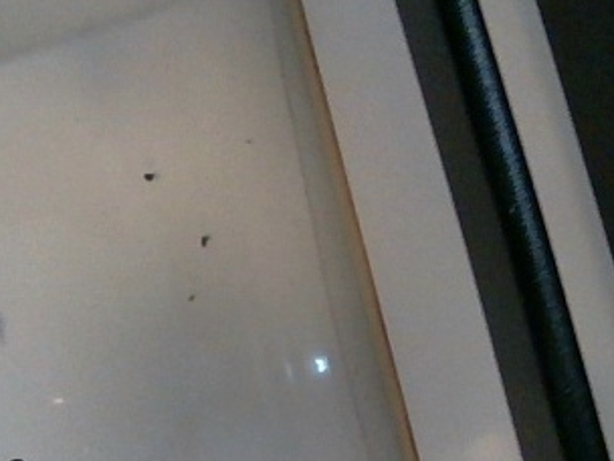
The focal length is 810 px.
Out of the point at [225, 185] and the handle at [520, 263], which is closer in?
the handle at [520, 263]

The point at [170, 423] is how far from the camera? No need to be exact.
26 cm

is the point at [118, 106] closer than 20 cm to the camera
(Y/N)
N

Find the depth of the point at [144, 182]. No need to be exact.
28 cm

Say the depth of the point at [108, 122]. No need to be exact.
28 cm

